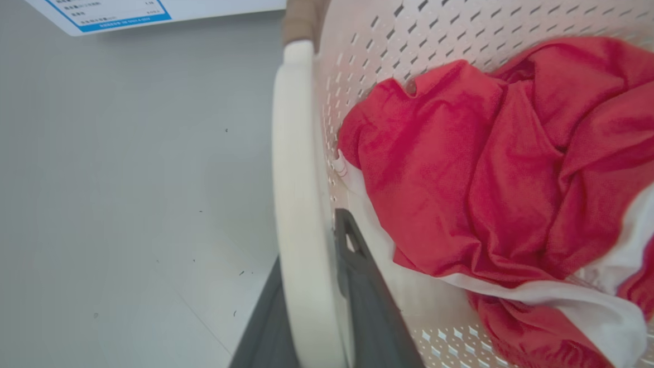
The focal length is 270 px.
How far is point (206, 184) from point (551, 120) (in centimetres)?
24.6

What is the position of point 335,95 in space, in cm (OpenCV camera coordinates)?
(0.4, -5.1, 15.4)

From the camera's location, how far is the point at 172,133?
0.224 meters

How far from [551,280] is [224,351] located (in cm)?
22.9

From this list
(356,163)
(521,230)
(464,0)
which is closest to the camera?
(464,0)

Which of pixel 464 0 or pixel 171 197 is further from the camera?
pixel 171 197

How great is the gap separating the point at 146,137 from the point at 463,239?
10.04 inches

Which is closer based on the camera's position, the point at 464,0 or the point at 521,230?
the point at 464,0

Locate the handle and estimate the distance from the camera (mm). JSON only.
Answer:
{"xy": [293, 178], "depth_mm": 60}

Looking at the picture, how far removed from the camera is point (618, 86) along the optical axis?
0.477 ft

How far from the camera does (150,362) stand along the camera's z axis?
0.698 ft

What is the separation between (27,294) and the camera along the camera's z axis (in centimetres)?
21.4

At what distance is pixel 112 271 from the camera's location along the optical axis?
21.6 cm

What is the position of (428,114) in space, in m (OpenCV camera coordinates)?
(0.071, -0.049, 0.191)

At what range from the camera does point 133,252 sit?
0.218 m

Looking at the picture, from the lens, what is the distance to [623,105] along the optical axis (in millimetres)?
138

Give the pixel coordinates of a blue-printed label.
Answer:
(101, 6)

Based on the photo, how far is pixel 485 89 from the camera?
0.177 m

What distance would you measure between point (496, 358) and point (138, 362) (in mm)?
259
